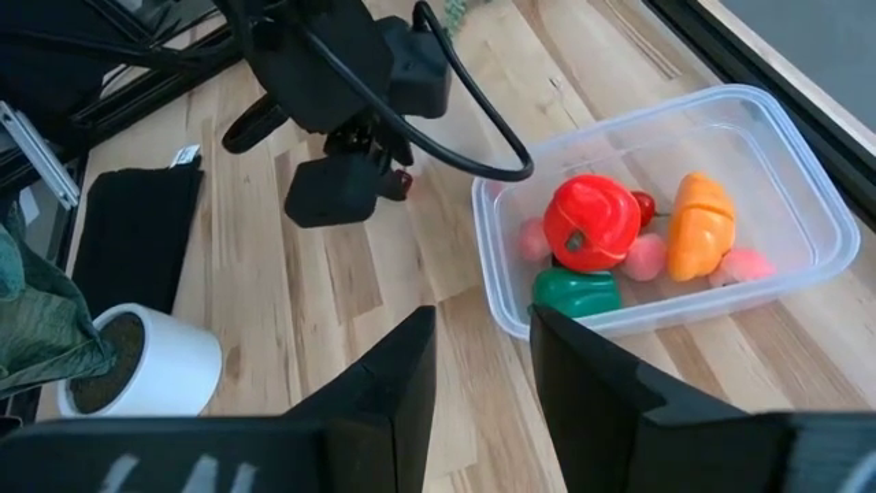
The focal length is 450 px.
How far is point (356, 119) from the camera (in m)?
0.281
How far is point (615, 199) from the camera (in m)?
0.262
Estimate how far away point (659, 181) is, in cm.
33.0
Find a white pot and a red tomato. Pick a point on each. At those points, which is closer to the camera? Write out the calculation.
White pot: pixel (171, 384), depth ≈ 35.6 cm
Red tomato: pixel (591, 214), depth ≈ 26.3 cm
Depths: 26.3 < 35.6
Closer: red tomato
